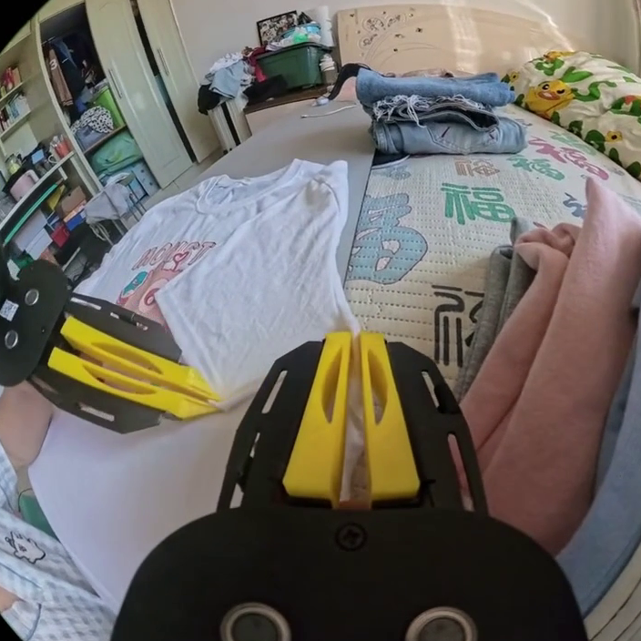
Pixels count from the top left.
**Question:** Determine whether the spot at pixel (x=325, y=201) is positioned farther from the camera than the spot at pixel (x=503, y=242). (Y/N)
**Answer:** Y

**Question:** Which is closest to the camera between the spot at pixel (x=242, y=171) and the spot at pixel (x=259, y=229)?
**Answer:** The spot at pixel (x=259, y=229)

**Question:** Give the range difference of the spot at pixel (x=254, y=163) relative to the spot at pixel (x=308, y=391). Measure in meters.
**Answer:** 0.463m

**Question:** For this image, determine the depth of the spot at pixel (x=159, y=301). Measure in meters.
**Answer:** 0.288m

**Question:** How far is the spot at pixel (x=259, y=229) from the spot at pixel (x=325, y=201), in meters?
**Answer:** 0.091m

